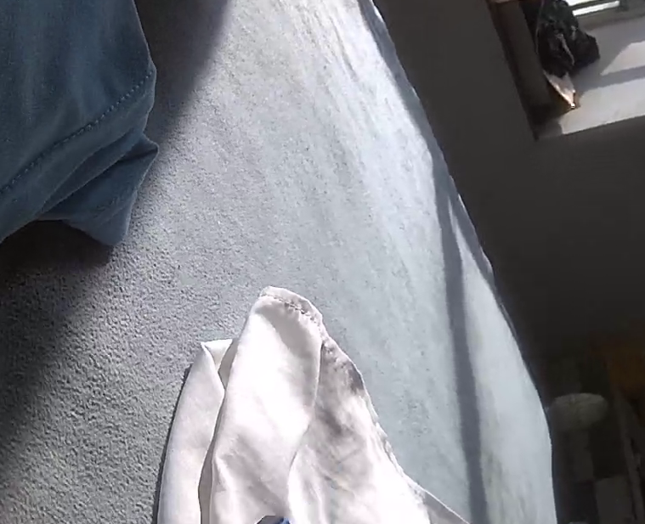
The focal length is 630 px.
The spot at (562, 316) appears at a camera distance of 177.2 centimetres.
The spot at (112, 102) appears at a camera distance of 18.4 centimetres.
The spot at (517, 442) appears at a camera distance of 80.6 centimetres.
